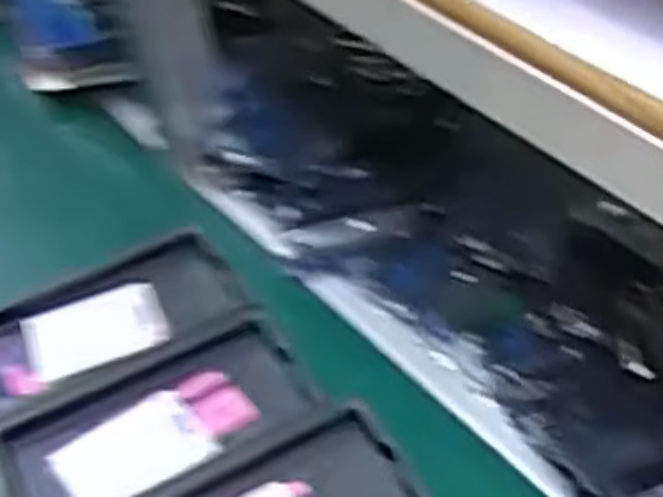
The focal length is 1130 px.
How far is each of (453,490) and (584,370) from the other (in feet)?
0.310

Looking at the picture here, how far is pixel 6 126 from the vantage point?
89.4cm

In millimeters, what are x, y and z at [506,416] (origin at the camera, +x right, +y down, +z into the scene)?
(94, 90, 601)

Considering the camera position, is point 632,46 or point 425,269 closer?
point 632,46

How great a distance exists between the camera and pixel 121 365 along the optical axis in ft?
2.152

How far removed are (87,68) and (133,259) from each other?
21.4 centimetres

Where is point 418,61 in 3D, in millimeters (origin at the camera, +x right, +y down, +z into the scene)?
(41, -88, 530)

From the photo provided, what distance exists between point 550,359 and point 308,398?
13.1cm

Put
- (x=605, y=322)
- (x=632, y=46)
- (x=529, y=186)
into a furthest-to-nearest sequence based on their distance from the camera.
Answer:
(x=529, y=186), (x=605, y=322), (x=632, y=46)

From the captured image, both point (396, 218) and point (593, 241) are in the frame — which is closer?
point (593, 241)

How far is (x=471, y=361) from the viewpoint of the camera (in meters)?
0.634

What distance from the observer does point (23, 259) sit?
0.898 m

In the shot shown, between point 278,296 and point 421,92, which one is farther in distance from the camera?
point 421,92

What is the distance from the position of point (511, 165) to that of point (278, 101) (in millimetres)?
182

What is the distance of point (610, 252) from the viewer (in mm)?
609

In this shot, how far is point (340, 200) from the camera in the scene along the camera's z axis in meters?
0.741

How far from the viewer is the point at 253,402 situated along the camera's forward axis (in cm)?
62.6

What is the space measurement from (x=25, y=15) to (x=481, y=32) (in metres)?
0.568

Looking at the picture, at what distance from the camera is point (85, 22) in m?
0.871

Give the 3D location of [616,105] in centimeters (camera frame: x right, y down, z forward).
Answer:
(10.9, -5.5, 42.3)

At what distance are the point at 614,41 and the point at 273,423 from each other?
267mm

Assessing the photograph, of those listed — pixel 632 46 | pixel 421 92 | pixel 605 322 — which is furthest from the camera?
pixel 421 92

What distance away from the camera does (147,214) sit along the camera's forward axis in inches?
32.69
